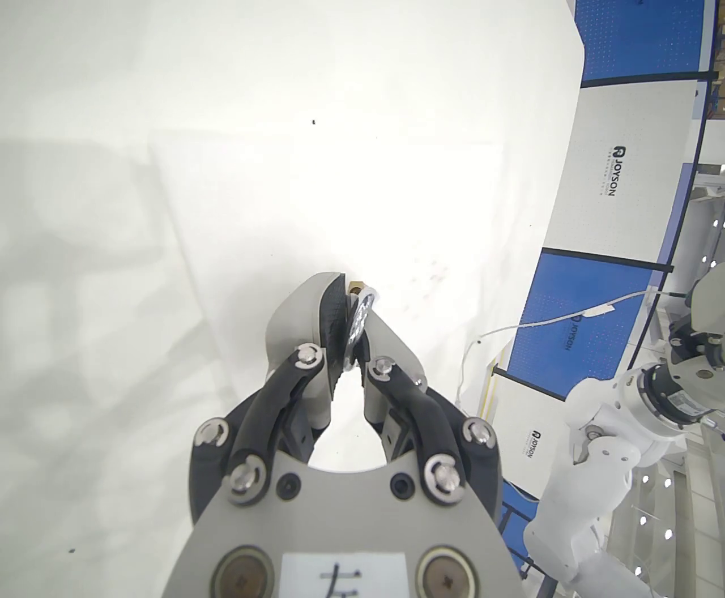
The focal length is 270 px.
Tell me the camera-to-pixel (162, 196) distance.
About 9.3 cm

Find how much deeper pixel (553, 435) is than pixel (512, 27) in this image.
About 271.2 cm

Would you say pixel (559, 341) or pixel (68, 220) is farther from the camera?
Pixel (559, 341)

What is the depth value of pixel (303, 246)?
About 14.2 cm

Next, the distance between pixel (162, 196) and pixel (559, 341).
About 342.4 cm

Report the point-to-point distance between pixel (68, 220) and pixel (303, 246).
About 9.0 cm

